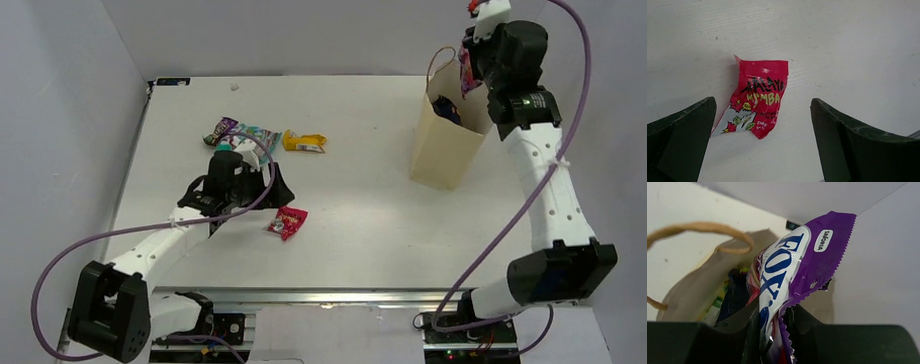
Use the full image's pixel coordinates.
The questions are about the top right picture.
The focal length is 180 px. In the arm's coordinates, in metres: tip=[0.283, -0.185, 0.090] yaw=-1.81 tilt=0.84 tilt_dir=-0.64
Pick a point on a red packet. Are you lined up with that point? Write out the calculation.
Red packet: pixel (756, 103)
Going straight down, the gripper lands at: (748, 93)
Offset right in the image ≈ 0.010 m
Offset up in the image ≈ -0.012 m
Image right, in the arm's axes = (cos(yaw), sin(yaw)) = (cos(-1.81), sin(-1.81)) = (-0.237, -0.972)
Image up, in the arm's axes = (-sin(yaw), cos(yaw)) = (0.972, -0.237)
Move = offset right × image right + offset up × image up = 0.010 × (-0.237, -0.972) + (-0.012) × (0.972, -0.237) = (-0.014, -0.007) m
New position = tip + move = (0.283, -0.185) + (-0.014, -0.007) = (0.269, -0.192) m
Length of the move = √((-0.014)² + (-0.007)²) = 0.016 m
Lined up (within 0.02 m)? 0.016 < 0.02, so yes
